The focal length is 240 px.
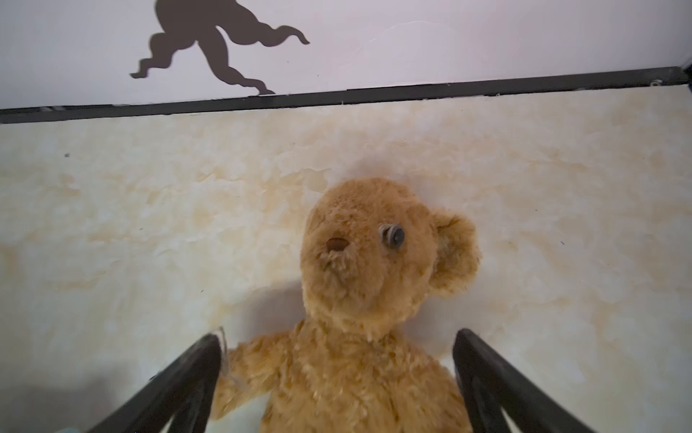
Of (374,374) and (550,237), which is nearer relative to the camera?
(374,374)

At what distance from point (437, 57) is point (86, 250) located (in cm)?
47.6

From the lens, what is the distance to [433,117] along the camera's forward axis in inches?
11.69

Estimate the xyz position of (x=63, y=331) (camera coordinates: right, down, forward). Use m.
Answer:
(-0.285, 0.124, 0.254)

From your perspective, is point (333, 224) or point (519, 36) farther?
point (519, 36)

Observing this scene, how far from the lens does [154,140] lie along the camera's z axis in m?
0.33

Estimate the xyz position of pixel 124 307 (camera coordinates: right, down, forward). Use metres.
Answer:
(-0.222, 0.101, 0.256)

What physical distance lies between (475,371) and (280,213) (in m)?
0.23

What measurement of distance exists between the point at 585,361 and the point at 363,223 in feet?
0.74

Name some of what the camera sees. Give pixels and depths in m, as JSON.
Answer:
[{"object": "bear", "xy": [367, 262], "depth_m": 0.146}]

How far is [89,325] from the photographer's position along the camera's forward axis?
253 millimetres

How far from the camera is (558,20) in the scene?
27.0cm

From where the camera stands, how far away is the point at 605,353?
0.20m

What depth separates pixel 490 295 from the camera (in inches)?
8.90

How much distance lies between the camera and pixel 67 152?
0.34 meters

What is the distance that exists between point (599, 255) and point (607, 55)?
239 mm

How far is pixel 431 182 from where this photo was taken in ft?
0.88
